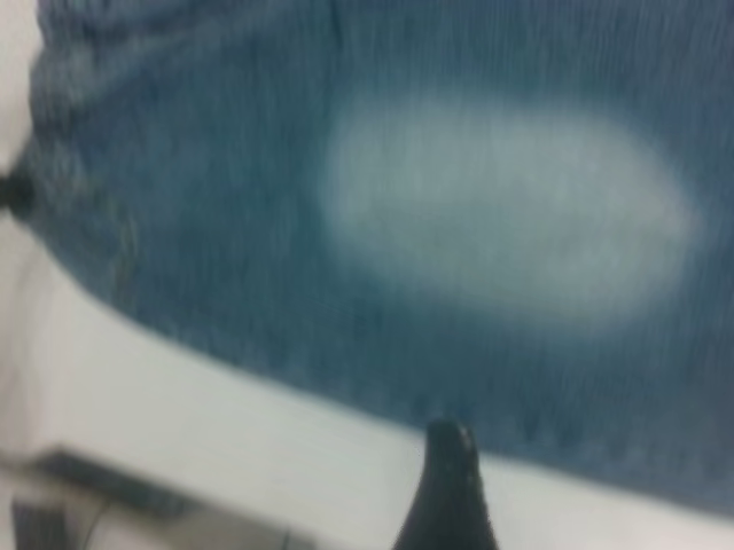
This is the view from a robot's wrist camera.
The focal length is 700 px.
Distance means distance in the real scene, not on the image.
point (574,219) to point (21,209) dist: 365 millimetres
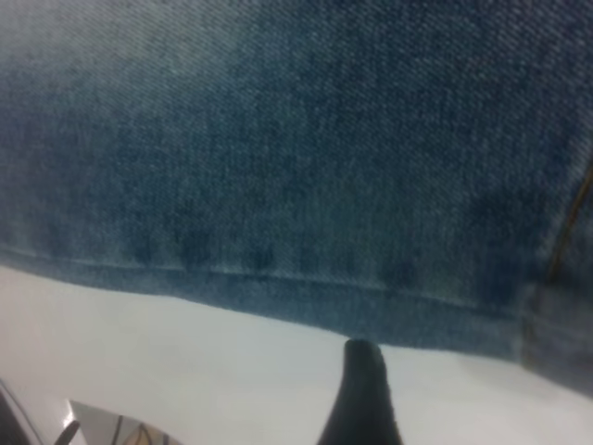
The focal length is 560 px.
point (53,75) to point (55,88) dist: 3 millimetres
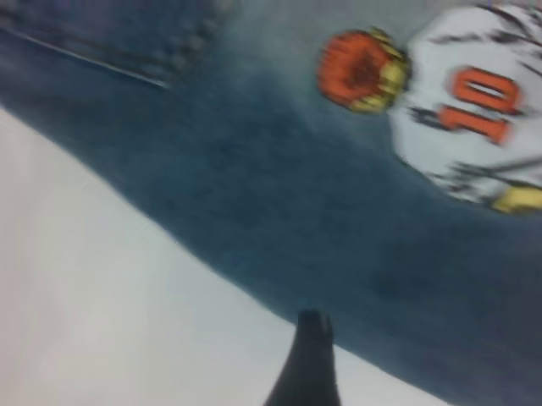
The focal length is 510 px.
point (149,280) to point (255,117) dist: 102 millimetres
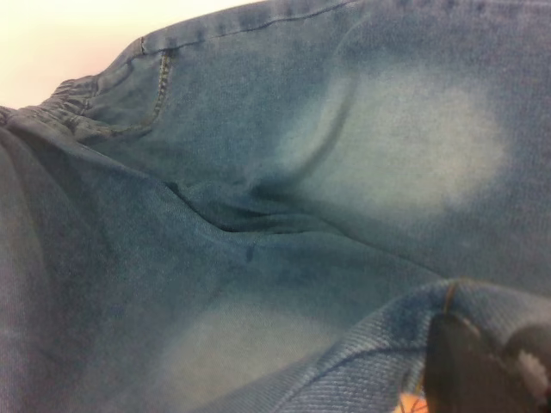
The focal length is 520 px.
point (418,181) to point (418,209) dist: 19 millimetres
